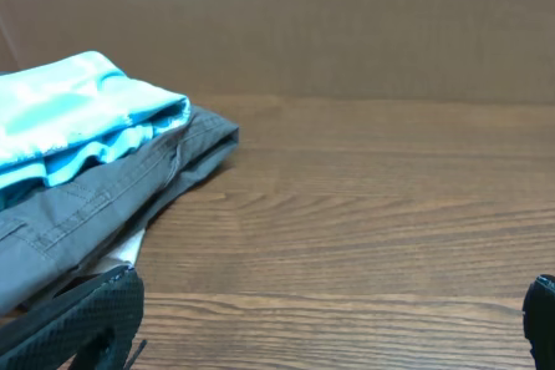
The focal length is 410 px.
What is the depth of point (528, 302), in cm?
9.6
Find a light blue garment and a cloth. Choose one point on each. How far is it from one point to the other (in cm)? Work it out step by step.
Light blue garment: pixel (41, 118), depth ≈ 31.6 cm
Cloth: pixel (46, 238), depth ≈ 25.4 cm
Gap across the image ≈ 9.4 cm
Depth gap = 31.6 - 25.4 = 6.2 cm
Straight-line distance = √(gap across the image² + depth gap²) = √(9.4² + 6.2²) = 11.3 cm
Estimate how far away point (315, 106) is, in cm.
58.9
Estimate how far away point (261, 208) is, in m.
0.383
